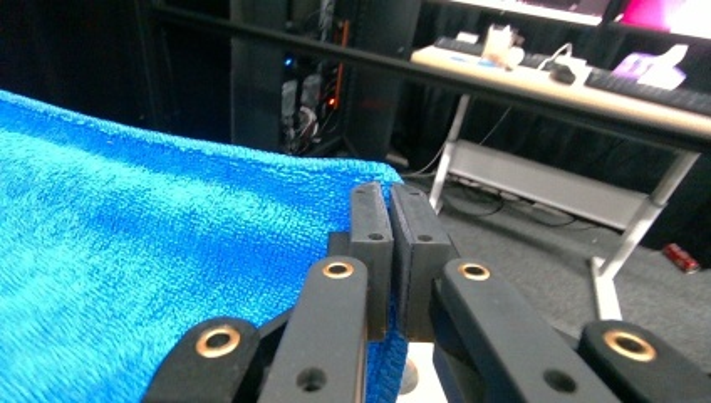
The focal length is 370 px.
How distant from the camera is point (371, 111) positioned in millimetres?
1637

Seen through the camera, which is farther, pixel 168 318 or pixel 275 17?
pixel 275 17

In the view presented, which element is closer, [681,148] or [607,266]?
[681,148]

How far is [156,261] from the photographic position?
0.596ft

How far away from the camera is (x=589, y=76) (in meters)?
1.006

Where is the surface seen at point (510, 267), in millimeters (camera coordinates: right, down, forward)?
(625, 268, 1460)

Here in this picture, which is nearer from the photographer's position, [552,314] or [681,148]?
[681,148]

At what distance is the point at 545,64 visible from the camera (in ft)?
3.563

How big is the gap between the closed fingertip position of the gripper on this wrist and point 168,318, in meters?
0.120

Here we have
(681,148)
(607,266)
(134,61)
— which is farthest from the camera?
(607,266)

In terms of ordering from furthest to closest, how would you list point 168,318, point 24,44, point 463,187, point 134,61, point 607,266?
1. point 463,187
2. point 607,266
3. point 134,61
4. point 24,44
5. point 168,318

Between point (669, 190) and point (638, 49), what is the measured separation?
0.568m

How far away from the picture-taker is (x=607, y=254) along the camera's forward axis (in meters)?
1.604

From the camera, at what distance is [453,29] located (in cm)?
165.3

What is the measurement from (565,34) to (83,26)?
1.747 m

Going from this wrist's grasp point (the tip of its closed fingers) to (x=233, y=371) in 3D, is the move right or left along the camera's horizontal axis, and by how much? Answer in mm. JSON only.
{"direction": "left", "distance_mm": 27}

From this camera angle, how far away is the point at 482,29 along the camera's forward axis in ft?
5.226

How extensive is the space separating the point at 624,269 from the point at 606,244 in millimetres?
157

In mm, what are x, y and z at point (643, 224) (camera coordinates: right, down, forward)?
(1020, 81, 1279)

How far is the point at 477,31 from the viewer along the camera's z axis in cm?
160.8

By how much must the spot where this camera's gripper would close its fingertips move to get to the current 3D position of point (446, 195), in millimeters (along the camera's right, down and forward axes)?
(461, -35, 1751)

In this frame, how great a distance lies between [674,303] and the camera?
1406 mm

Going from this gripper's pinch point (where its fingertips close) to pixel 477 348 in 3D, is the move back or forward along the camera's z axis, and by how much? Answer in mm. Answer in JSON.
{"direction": "back", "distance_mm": 54}

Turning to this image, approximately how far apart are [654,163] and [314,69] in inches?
62.48

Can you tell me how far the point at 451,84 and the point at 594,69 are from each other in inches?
24.07

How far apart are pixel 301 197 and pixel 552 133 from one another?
1.780m

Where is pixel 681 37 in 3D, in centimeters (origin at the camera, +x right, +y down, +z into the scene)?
(95.0, -47.5, 105.5)
